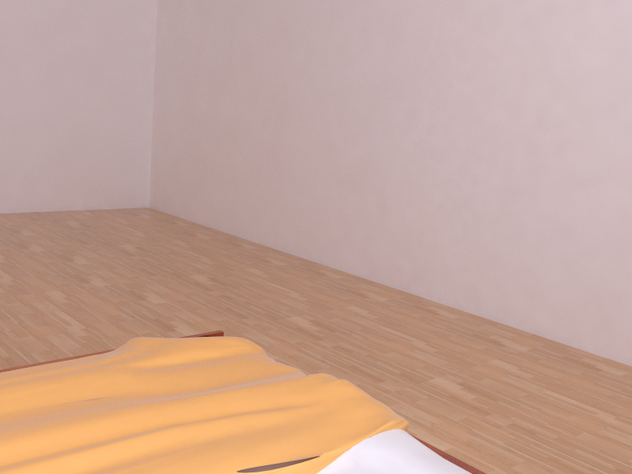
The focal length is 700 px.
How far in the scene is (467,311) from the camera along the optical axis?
348 cm

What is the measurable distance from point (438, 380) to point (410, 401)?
249mm

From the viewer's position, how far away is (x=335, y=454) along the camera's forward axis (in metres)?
1.30

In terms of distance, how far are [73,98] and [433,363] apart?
3.67 metres

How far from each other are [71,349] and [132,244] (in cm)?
186

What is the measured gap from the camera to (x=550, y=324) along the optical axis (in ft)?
10.3

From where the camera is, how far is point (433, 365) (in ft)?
8.86

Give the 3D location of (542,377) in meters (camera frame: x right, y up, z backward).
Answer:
(0.86, -0.53, -2.67)

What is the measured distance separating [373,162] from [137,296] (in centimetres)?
148

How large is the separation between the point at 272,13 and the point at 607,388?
9.93ft

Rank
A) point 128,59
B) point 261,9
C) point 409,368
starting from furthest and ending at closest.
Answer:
point 128,59
point 261,9
point 409,368

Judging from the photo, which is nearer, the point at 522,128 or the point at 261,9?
the point at 522,128

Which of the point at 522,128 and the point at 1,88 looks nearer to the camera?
the point at 522,128

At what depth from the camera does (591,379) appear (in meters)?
2.70

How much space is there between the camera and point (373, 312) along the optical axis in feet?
11.0

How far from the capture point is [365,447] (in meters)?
1.33

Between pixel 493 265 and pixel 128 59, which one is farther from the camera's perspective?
pixel 128 59

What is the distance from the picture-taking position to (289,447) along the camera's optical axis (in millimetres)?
1273

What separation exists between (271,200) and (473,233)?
158cm

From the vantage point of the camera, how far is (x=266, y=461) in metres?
1.21

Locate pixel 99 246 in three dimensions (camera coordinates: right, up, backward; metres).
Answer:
(-1.30, -0.06, -4.22)

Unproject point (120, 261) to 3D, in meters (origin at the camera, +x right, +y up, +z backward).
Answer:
(-1.09, -0.13, -3.92)

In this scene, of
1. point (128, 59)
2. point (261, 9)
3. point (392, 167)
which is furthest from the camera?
point (128, 59)
